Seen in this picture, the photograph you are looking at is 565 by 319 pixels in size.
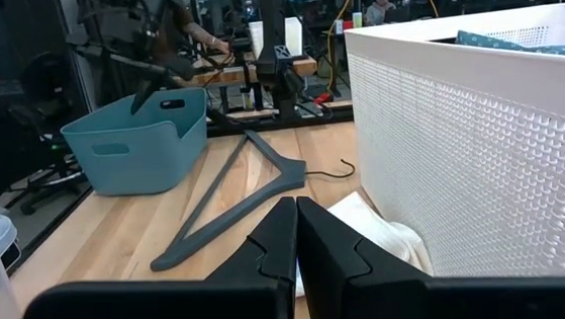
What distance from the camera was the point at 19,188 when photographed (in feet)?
9.44

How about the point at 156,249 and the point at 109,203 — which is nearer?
the point at 156,249

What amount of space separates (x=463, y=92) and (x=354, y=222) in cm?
18.3

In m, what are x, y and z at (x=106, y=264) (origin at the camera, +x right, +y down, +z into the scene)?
(-0.211, 0.126, 0.383)

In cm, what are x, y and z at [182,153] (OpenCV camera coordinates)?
(-17.3, -1.0, 56.1)

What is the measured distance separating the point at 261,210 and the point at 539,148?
0.36 meters

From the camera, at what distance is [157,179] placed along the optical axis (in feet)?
1.73

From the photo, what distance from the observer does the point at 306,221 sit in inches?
3.48

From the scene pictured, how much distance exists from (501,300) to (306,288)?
6.3 centimetres

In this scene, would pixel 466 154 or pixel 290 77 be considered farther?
pixel 290 77

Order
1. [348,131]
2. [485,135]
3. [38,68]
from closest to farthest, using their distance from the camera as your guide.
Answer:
[485,135], [348,131], [38,68]

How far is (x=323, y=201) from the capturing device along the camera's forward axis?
469 mm

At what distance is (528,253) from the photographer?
17.3 centimetres

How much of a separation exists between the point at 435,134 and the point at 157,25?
43.8 centimetres

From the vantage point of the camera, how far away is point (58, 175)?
9.147 feet

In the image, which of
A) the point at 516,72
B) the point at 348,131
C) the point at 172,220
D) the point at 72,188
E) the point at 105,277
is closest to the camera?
the point at 516,72

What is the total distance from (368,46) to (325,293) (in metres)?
0.31

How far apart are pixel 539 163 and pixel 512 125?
0.070ft

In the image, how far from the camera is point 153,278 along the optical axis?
13.97 inches

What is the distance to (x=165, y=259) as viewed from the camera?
372 mm

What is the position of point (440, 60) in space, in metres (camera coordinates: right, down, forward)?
(0.099, -0.062, 0.209)

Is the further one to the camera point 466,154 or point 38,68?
point 38,68

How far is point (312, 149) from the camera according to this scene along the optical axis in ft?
2.10
